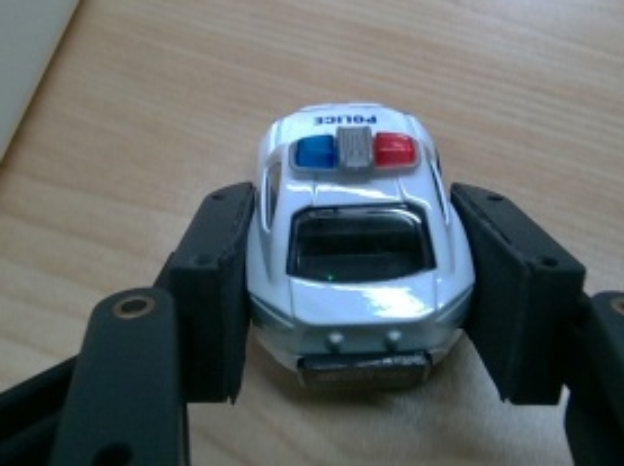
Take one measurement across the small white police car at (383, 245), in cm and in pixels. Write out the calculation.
Real span ≈ 3.6 cm
Edge pixels: (248, 245), (469, 245)
Span in the image = 469 − 248 = 221 px
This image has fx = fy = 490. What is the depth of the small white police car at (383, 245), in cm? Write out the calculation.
Distance = focal length × real span / span in the image = 490 × 3.6 / 221 = 8.0 cm
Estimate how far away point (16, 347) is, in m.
0.110
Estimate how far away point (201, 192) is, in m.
0.126
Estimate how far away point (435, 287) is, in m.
0.072
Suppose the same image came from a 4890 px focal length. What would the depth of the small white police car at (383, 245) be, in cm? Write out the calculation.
Distance = focal length × real span / span in the image = 4890 × 3.6 / 221 = 79.7 cm
